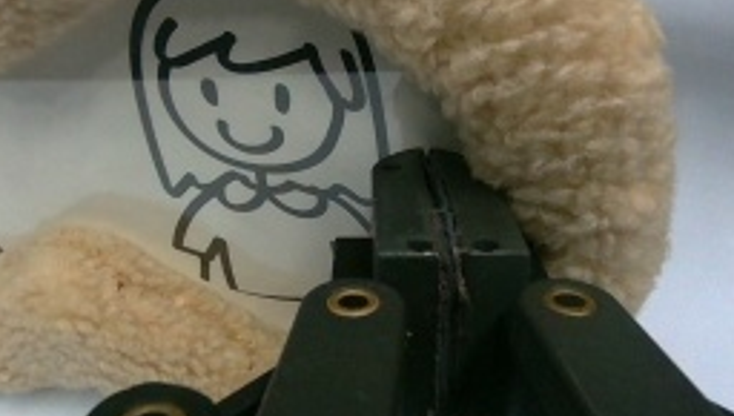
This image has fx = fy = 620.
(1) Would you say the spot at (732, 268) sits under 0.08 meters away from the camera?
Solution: nope
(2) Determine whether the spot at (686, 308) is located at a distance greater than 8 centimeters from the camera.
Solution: yep
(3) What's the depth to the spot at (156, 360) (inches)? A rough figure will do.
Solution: The depth is 5 inches.
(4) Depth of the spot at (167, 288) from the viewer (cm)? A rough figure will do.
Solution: That's 13 centimeters.
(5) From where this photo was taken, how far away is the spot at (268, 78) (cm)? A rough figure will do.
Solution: Depth: 11 centimeters.
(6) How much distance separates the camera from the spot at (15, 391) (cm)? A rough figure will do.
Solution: 15 centimeters or so.
